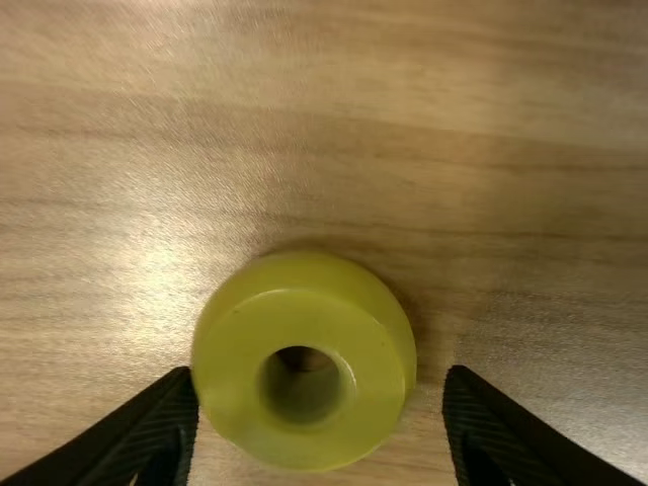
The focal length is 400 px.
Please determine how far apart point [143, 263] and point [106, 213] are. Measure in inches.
about 0.6 inches
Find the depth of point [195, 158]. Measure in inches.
about 3.5 inches
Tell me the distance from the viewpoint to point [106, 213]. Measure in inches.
about 3.6 inches
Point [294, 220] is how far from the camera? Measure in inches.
about 3.5 inches
